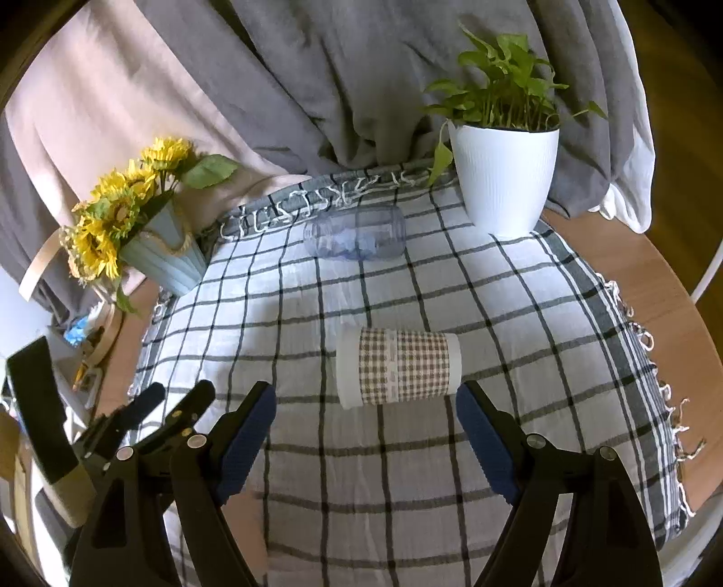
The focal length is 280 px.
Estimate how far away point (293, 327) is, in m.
0.322
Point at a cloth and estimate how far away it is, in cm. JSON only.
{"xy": [407, 474], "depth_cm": 19.5}
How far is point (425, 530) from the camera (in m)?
0.161
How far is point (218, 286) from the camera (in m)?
0.419
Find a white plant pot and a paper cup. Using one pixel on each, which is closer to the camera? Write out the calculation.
White plant pot: pixel (502, 176), depth ≈ 25.4 cm
Paper cup: pixel (400, 373), depth ≈ 19.7 cm
Compare the depths: 19.7 < 25.4
Answer: paper cup
